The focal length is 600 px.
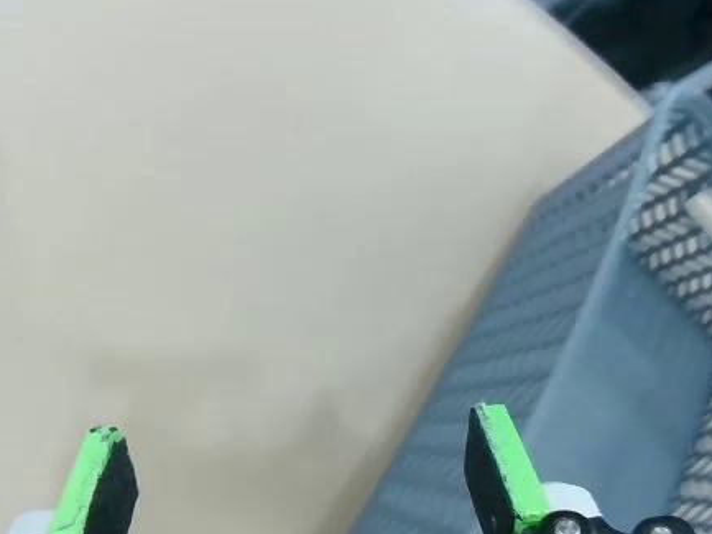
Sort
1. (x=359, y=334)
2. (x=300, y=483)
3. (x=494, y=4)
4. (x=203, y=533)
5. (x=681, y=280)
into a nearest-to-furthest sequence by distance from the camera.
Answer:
(x=203, y=533) < (x=300, y=483) < (x=359, y=334) < (x=681, y=280) < (x=494, y=4)

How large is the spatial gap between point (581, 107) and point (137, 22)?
310mm

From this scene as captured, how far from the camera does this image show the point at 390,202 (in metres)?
0.345

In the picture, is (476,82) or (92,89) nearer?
(92,89)

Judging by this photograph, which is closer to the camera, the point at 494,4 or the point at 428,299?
the point at 428,299

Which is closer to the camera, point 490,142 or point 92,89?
point 92,89

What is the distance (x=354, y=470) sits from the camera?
0.304 metres

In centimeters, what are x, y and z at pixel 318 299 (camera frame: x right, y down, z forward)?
(-2.0, 1.7, 31.9)

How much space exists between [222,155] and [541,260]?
17.8cm

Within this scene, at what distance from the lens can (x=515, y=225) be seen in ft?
1.214

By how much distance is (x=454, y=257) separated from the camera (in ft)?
1.152

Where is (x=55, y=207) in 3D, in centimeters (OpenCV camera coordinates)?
(-15.5, -3.2, 28.4)

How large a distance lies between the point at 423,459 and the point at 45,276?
0.208 metres

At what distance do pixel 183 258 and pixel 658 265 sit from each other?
1.009 feet

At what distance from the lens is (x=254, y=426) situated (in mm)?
293

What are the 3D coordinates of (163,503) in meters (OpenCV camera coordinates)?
(-0.094, 0.116, 0.270)

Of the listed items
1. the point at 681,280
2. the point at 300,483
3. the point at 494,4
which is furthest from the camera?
the point at 494,4

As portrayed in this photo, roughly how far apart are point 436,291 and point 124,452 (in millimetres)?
240

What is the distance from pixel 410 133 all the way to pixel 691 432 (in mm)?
292

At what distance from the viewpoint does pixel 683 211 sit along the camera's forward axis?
0.329m

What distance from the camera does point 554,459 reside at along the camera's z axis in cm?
33.8

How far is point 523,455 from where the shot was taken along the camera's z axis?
4.42 inches

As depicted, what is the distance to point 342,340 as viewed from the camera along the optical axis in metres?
0.319
